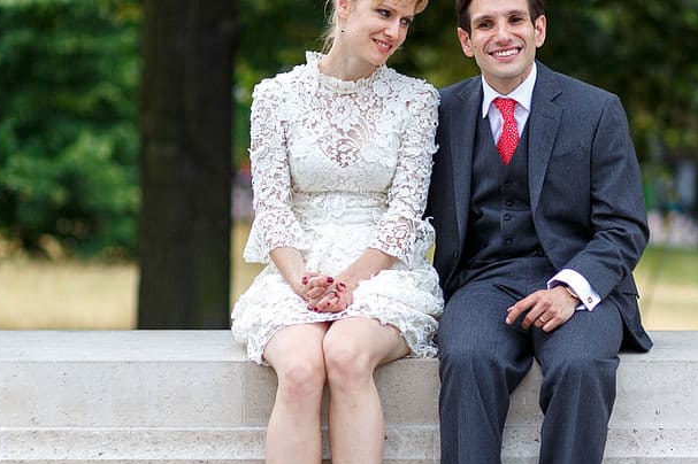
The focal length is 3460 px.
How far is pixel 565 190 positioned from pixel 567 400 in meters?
1.01

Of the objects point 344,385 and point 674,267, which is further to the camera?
point 674,267

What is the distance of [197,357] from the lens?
10.2 metres

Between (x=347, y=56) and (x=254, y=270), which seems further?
(x=254, y=270)

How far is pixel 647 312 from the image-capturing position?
1569 inches

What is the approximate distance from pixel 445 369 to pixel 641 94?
689 inches

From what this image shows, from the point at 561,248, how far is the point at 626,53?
16550 millimetres

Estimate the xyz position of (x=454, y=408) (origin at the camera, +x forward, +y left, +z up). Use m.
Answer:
(9.69, -0.30, -0.49)

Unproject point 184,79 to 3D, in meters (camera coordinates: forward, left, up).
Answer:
(22.23, 1.05, 0.98)

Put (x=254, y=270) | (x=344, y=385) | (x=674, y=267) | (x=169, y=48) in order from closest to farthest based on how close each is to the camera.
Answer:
(x=344, y=385)
(x=169, y=48)
(x=254, y=270)
(x=674, y=267)

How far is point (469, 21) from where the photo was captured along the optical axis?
34.5ft

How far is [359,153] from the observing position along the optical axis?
10495 mm

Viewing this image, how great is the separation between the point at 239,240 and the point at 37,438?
54.9 meters

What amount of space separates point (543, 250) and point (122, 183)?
44.4 meters

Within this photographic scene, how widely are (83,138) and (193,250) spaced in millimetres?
30089

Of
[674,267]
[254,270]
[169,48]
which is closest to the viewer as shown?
[169,48]

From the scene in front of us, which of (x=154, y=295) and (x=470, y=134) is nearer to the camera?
(x=470, y=134)

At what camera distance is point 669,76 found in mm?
27457

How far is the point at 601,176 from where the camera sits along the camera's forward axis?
34.1 feet

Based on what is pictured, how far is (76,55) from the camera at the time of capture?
51793mm

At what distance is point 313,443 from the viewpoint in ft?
32.0

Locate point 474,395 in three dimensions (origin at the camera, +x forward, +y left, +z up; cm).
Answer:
(967, -35, -46)

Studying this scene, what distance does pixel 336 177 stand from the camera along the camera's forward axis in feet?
34.6
